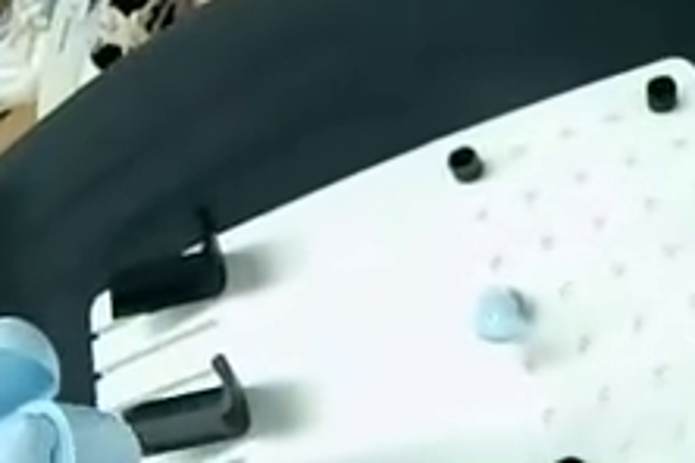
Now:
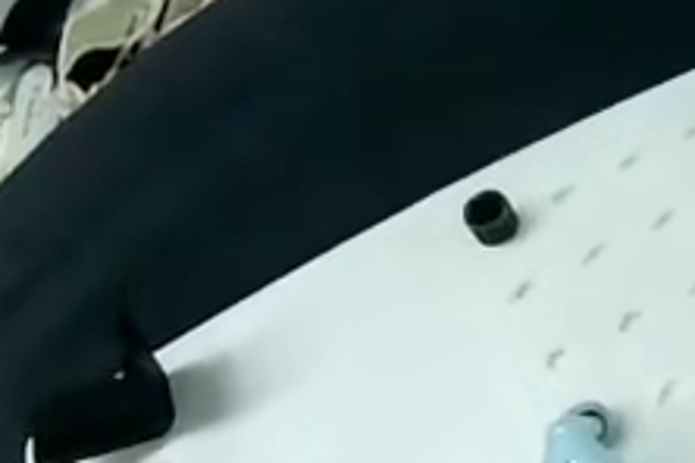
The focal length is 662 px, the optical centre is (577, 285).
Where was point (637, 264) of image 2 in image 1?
[558, 205]
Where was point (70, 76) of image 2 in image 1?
[113, 3]
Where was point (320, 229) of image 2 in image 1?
[345, 161]
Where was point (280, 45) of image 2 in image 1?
[322, 16]
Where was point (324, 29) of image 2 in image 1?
[357, 8]
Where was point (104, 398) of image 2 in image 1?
[177, 267]
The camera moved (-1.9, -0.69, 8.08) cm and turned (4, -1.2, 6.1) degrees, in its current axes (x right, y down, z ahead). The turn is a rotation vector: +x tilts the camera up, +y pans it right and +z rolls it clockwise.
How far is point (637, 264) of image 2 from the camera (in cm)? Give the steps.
Same point in image 1: (558, 205)
Lens distortion: small
Without the rotation = (558, 205) rotated by (-4, 1.2, -6.1) degrees = (566, 253)
Disparity in x = 566 - 637 = -71 px
Pixels from centre = 566 - 577 = -11 px
Depth = (focal length * move right - pixels from centre * move ahead) / disparity = (662 * (-1.9) - (-11) * 8.08) / (-71) = (-1257.8 - (-88.88)) / (-71) = -1168.92 / (-71) = 16.5 cm
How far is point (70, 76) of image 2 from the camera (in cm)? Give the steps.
Same point in image 1: (113, 3)
Lens distortion: too large to triangulate
Depth: about 48.0 cm
